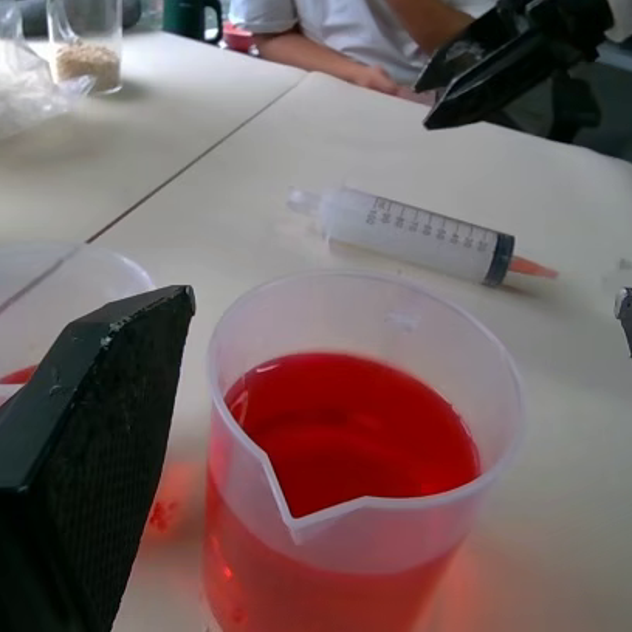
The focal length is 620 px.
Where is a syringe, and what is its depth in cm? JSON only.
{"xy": [414, 236], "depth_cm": 39.8}
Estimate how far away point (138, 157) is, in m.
0.467
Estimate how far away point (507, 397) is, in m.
0.190
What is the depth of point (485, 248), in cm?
39.6
